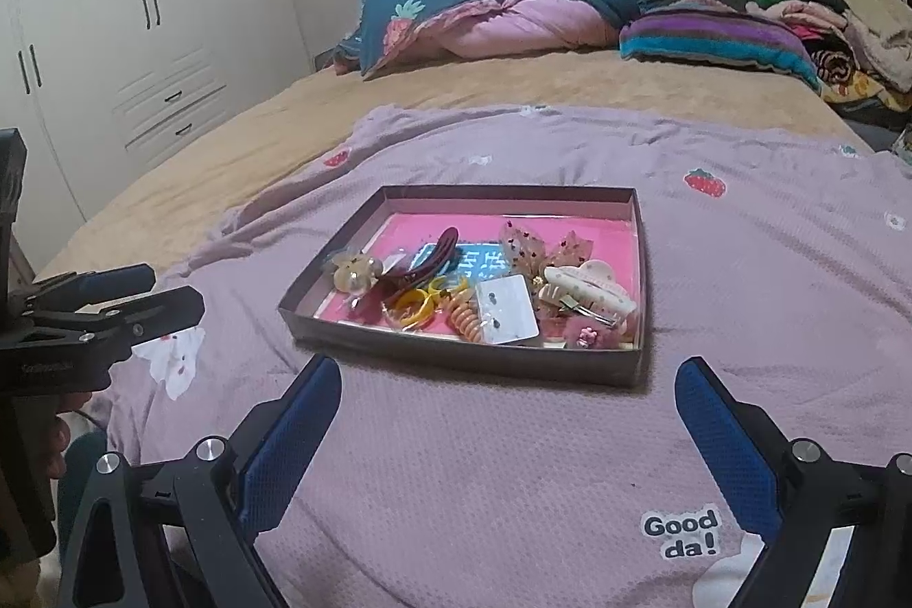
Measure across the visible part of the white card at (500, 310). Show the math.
Actual span ≈ 4.2 cm
Edges: (478, 315), (531, 305)
Span in pixels = sqrt((531 - 478)^2 + (315 - 305)^2) = 54 px
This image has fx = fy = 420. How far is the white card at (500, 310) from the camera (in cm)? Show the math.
Depth = focal length * actual span / span in pixels = 420 * 4.2 / 54 = 32.7 cm
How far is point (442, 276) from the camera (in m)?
0.39
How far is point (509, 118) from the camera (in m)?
0.72
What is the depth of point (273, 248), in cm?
48.2
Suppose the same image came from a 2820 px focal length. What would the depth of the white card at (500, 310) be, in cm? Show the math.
Depth = focal length * actual span / span in pixels = 2820 * 4.2 / 54 = 219.3 cm
